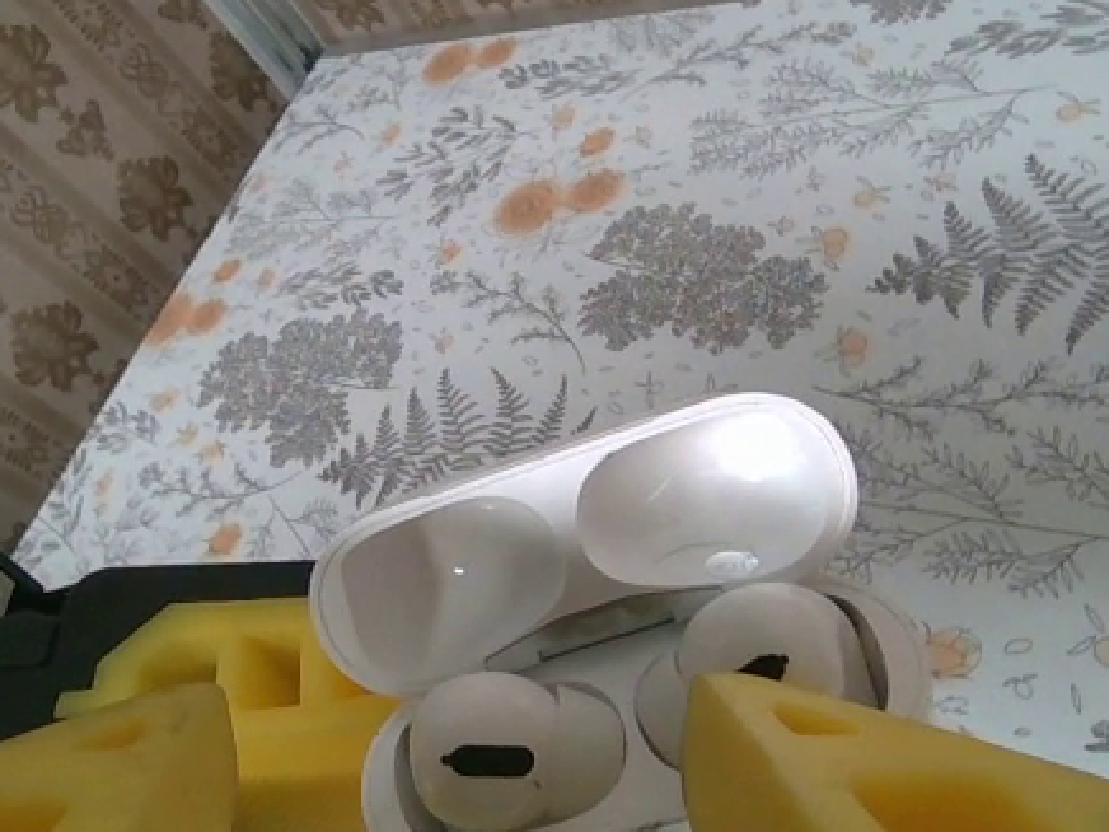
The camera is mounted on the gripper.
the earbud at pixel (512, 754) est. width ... 0.014 m
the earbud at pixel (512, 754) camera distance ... 0.096 m
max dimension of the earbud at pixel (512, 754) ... 0.021 m
